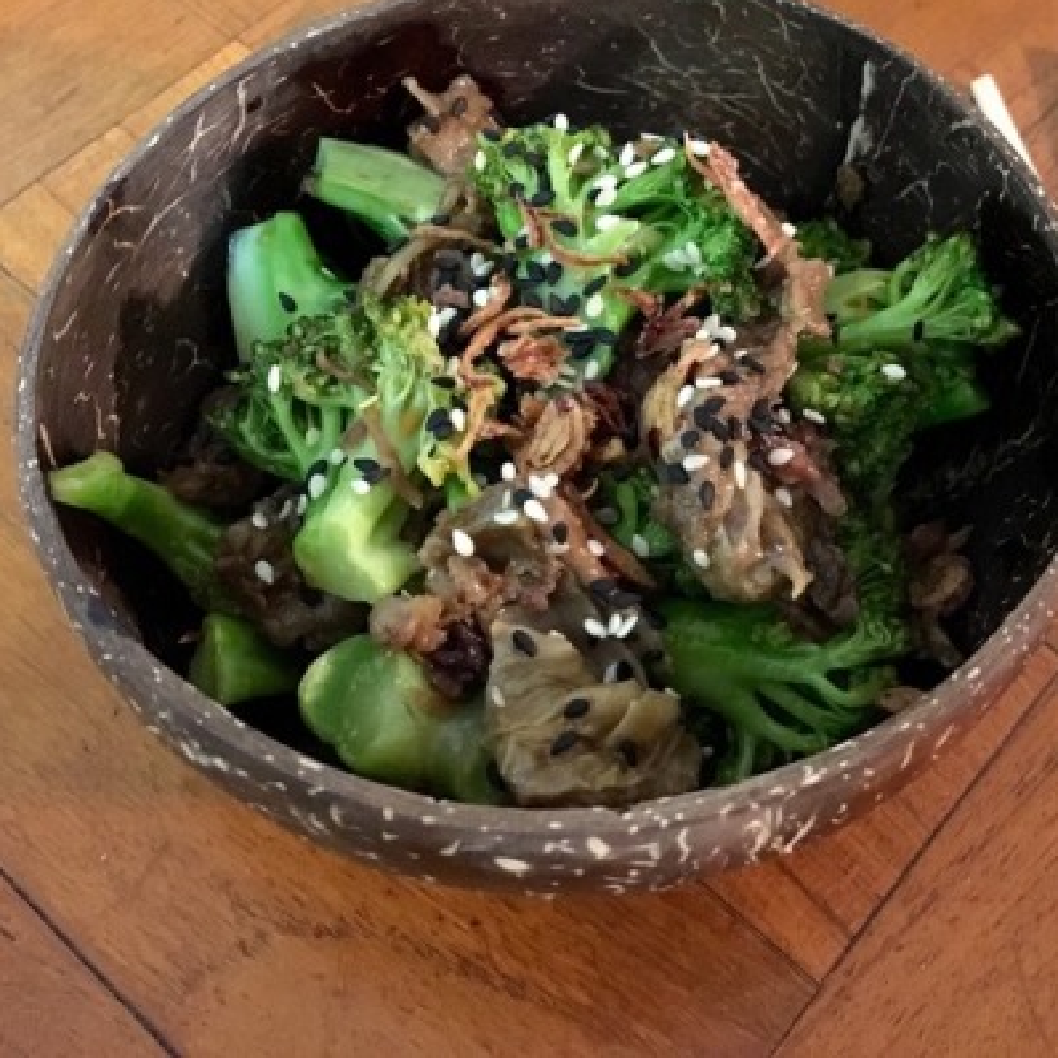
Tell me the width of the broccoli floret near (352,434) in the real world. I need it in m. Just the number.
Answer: 0.029
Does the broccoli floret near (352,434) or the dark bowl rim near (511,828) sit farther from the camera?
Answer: broccoli floret
